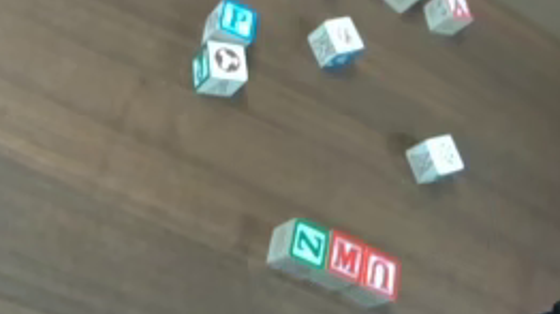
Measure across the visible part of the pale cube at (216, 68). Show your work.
True span ≈ 4.0 cm
Edges: (193, 68), (246, 68)
Span in pixels = 246 - 193 = 53 px
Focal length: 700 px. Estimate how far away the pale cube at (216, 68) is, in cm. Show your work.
Distance from the camera = focal length × true span / span in pixels = 700 × 4.0 / 53 = 52.8 cm
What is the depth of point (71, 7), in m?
0.51
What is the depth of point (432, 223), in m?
0.57
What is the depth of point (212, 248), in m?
0.47
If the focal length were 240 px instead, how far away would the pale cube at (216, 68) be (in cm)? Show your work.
Distance from the camera = focal length × true span / span in pixels = 240 × 4.0 / 53 = 18.1 cm
